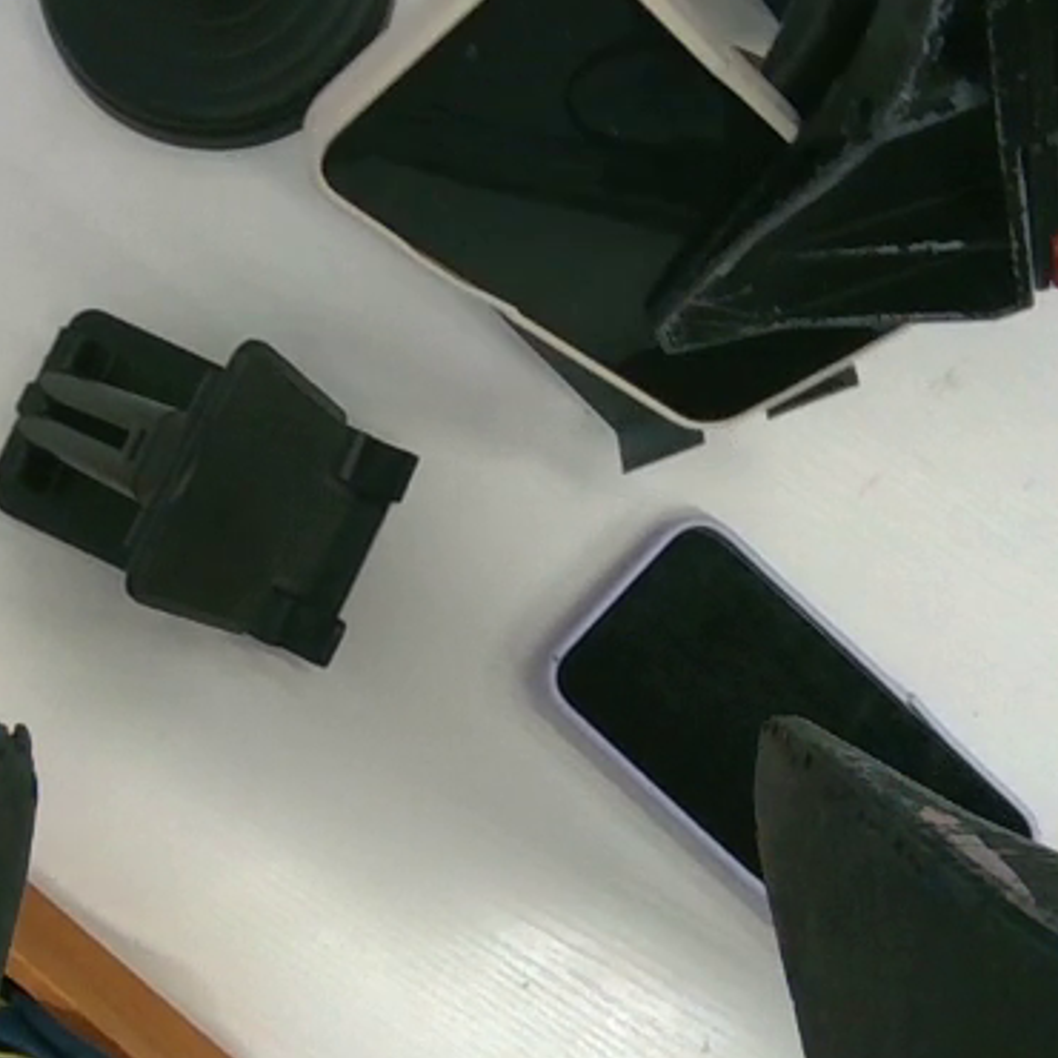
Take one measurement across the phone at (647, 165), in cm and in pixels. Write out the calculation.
True span ≈ 7.2 cm
Opposite edges: (504, 309), (748, 64)
Apparent span = sqrt((748 - 504)^2 + (309 - 64)^2) = 346 px
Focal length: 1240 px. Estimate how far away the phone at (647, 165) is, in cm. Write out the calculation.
Depth = focal length * true span / apparent span = 1240 * 7.2 / 346 = 25.8 cm
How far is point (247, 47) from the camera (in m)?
0.376
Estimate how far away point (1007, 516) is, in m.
0.383
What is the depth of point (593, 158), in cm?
24.7
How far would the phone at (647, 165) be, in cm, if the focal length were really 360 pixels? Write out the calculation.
Depth = focal length * true span / apparent span = 360 * 7.2 / 346 = 7.5 cm
